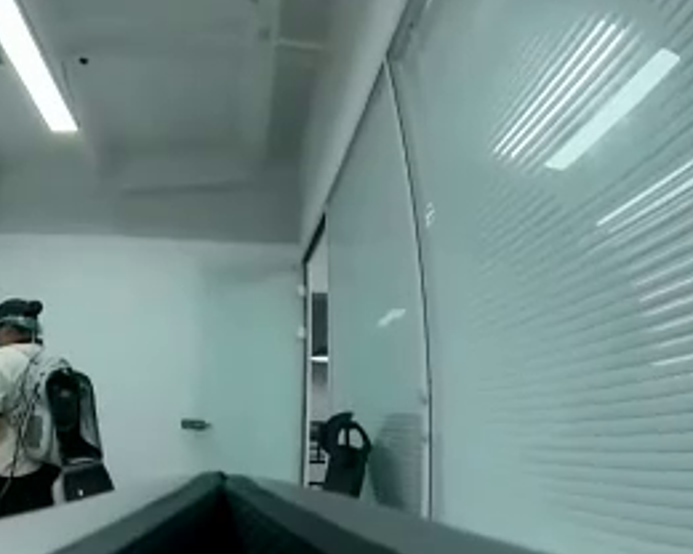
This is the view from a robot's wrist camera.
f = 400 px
Give me the depth of point 433,107. Roughly 1.17 m.
Tell me if point 534,382 is nearer to the camera than 0.3 m. Return a boolean. false
Camera-to-point 70,246 range? That's 2.88 m.
Guess how far point 246,70 is from the lens. Its depth is about 2.62 m.
What's the 3D distance point 534,382 to point 70,246? Close to 3.45 m.
Quick one: depth of point 206,440? Close to 2.65 m.
what depth is point 137,376 at 2.67 m from the camera.
